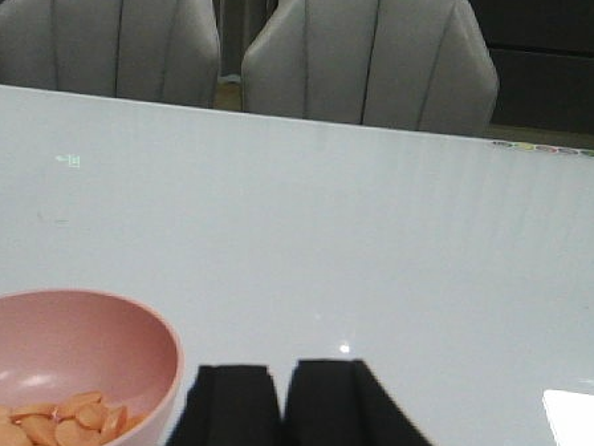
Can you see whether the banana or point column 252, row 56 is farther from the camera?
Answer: There isn't a banana in this view.
In this photo, does point column 345, row 228 lie less than 1100 millimetres from the point the shot was taken from? Return a boolean.
Answer: true
Could you estimate how far the pink bowl is from the camera?
Answer: Close to 375 millimetres.
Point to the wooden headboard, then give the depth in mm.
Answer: I don't see a wooden headboard.
